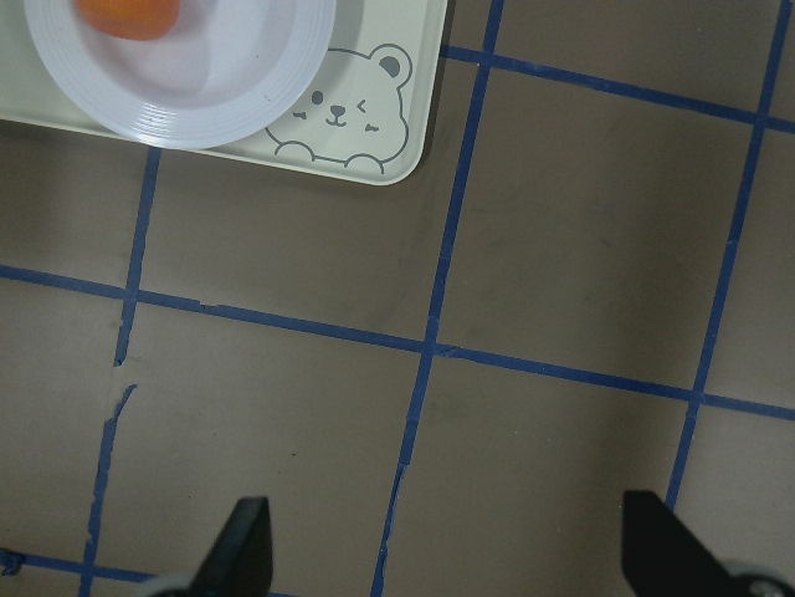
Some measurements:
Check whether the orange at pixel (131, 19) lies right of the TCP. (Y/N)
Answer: N
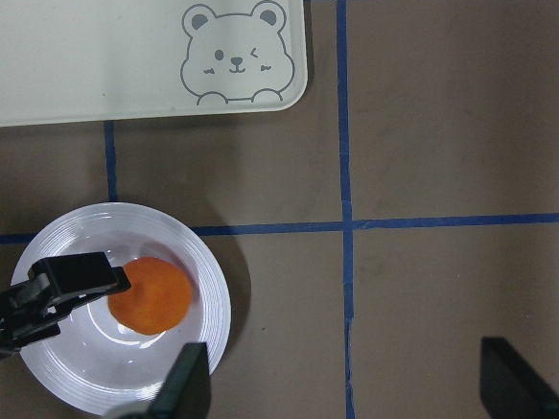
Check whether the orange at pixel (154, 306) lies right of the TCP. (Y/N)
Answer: N
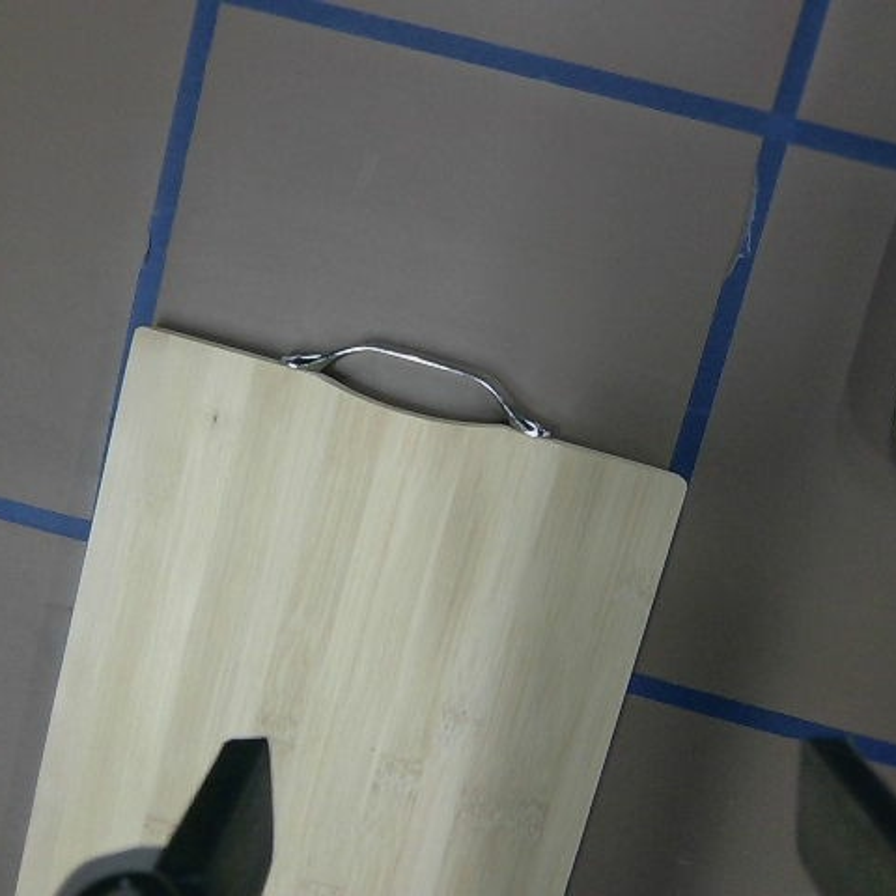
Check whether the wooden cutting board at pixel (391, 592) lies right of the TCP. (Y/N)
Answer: N
